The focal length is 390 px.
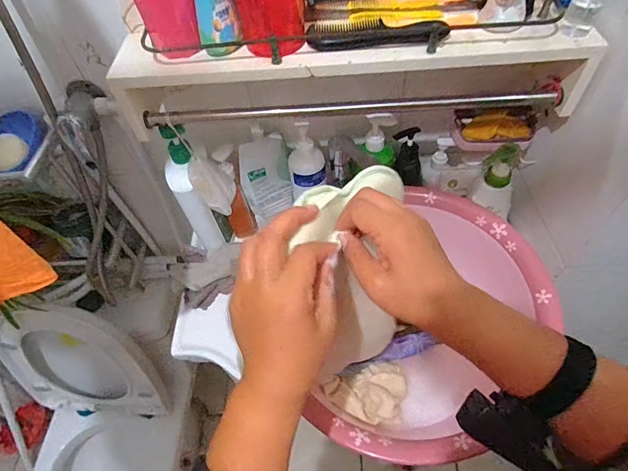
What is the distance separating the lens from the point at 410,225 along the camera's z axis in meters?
0.304

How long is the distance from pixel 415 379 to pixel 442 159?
368 mm

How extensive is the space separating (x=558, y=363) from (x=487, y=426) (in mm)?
78

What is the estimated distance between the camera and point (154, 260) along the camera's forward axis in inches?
37.92

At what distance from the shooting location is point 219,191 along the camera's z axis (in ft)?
2.021

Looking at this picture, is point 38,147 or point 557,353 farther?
point 38,147

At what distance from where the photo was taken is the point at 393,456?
0.433 metres

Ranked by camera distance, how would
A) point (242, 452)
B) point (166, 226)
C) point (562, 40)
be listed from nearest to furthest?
point (242, 452), point (562, 40), point (166, 226)

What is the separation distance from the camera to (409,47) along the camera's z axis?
0.483 m

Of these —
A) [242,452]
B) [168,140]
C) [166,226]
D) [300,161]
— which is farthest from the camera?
[166,226]

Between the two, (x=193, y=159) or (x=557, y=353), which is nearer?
(x=557, y=353)

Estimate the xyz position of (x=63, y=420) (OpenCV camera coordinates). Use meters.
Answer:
(-0.673, 0.498, 1.057)

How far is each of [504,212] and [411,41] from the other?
12.93 inches

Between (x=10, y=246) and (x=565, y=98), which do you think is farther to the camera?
(x=565, y=98)

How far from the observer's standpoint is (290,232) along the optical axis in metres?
0.299

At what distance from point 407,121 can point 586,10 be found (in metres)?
0.363

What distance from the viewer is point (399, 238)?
0.978ft

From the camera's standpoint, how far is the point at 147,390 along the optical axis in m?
0.946

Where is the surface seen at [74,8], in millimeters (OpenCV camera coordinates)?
(-331, -314, 545)

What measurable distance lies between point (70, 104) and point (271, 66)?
0.366 meters

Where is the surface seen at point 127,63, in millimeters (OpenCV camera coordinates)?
(-238, -219, 502)

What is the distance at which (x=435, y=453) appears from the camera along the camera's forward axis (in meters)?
0.421

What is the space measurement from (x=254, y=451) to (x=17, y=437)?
139.8 cm
